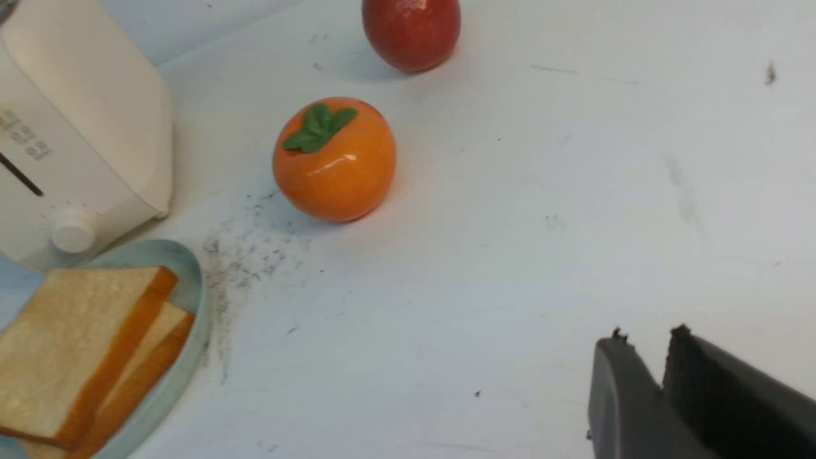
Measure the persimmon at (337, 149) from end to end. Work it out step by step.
True size: about 8.2 cm
Endpoints: (315, 217), (355, 99)
Size in the image = sqrt((355 - 315)^2 + (217 - 99)^2) = 125 px
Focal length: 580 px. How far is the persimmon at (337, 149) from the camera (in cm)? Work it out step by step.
Depth = focal length * true size / size in the image = 580 * 8.2 / 125 = 38.0 cm
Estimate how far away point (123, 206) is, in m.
0.452
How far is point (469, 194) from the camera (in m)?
0.370
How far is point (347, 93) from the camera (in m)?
0.534
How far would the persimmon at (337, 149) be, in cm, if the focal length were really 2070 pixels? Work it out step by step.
Depth = focal length * true size / size in the image = 2070 * 8.2 / 125 = 135.8 cm
